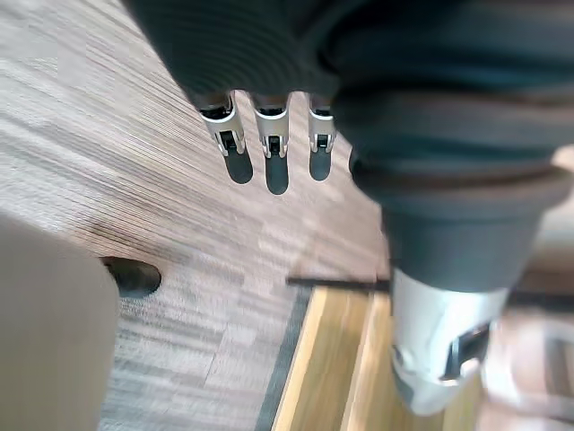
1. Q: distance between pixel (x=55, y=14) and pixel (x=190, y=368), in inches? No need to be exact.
28 in or so.
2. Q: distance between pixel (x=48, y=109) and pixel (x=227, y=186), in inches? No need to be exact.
13 in or so.
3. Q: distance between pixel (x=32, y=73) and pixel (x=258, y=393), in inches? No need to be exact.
29 in or so.
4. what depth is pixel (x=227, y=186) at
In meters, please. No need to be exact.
Its depth is about 0.62 m.
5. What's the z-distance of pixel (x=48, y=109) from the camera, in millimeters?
About 468 mm.
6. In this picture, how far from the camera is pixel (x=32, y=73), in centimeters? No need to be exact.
46 cm from the camera.
